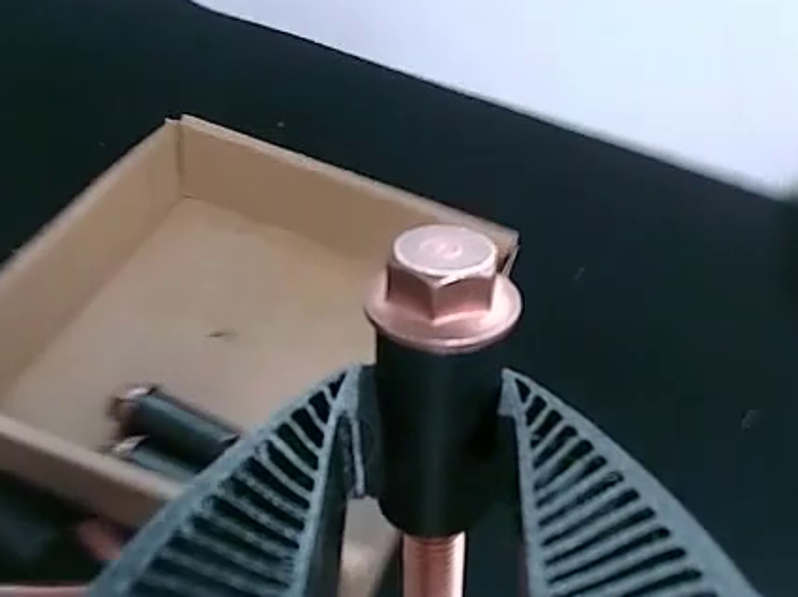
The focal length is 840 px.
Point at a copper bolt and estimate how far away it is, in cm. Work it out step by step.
Pixel: (433, 560)
Edge pixels: (403, 590), (461, 590)
Span in the image = 461 − 403 = 58 px
True span ≈ 1.0 cm
Depth = focal length × true span ÷ span in the image = 840 × 1.0 ÷ 58 = 14.5 cm
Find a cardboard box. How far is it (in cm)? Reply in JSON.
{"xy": [205, 274], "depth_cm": 36.2}
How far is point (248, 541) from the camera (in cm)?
9.3
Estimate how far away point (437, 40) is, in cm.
49.7
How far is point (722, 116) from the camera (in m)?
0.477
